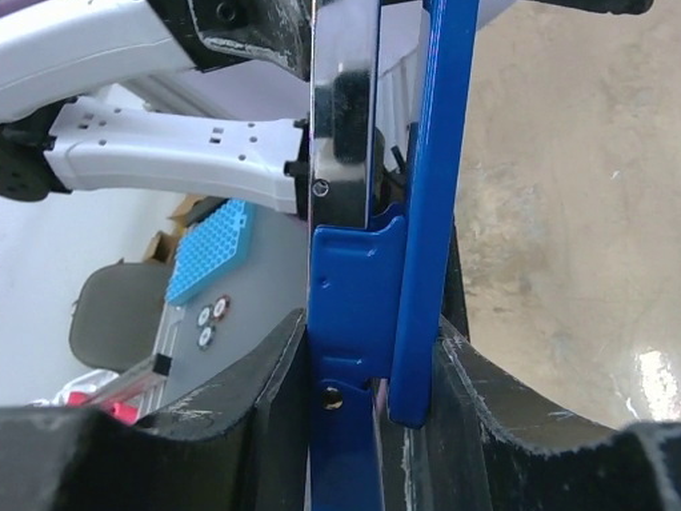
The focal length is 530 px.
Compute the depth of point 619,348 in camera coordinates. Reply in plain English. The distance from the camera to point 619,348 is 31.8 cm.
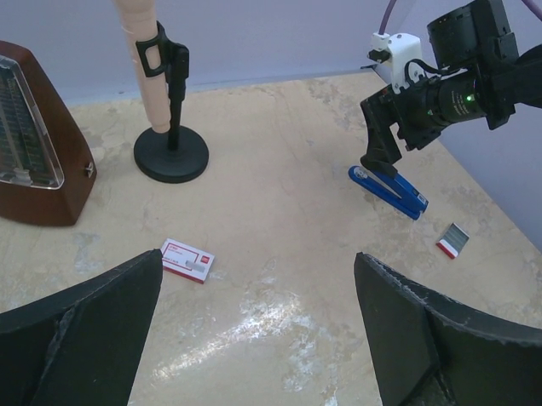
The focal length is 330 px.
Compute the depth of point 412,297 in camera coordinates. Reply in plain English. The distance from the camera to point 412,297 is 9.2 cm.
